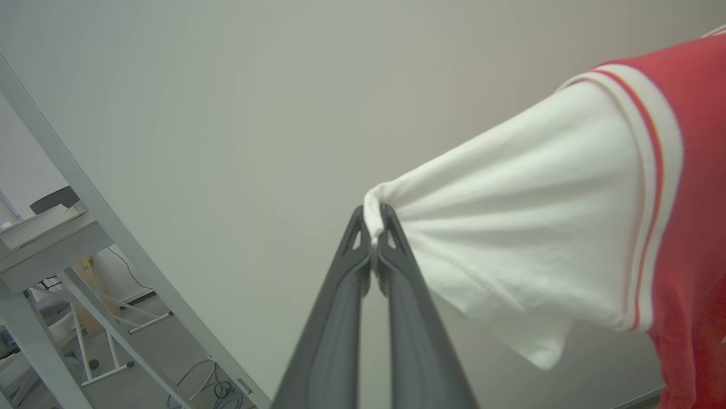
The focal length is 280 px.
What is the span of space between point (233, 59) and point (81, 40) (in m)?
0.126

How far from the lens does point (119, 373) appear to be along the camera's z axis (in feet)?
4.266

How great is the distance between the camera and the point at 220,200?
0.979 ft

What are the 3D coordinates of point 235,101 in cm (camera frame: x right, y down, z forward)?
(-11.6, -8.5, 25.0)

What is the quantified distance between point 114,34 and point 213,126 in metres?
0.103

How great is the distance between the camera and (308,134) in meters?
0.286

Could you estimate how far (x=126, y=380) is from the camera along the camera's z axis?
1231mm

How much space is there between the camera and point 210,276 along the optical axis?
1.073ft

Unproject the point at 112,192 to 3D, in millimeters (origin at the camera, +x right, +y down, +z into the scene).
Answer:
(-215, -3, 230)

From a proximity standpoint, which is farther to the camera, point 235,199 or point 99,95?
point 235,199

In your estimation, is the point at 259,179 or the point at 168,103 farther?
the point at 259,179

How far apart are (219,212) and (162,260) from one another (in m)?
0.070

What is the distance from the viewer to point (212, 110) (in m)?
0.242

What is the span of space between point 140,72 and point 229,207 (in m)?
0.147

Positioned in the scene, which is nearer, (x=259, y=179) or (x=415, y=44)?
(x=415, y=44)

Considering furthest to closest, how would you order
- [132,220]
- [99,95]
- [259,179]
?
[259,179] → [132,220] → [99,95]

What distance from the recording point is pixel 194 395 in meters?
0.990

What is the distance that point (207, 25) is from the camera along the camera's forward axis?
0.228 m

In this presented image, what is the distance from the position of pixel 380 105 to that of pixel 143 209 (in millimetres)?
245

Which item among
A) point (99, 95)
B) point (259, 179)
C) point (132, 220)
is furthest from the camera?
point (259, 179)

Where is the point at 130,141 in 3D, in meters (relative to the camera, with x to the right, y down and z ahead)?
(-0.187, -0.043, 0.216)

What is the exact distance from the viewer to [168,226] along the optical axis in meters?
0.269
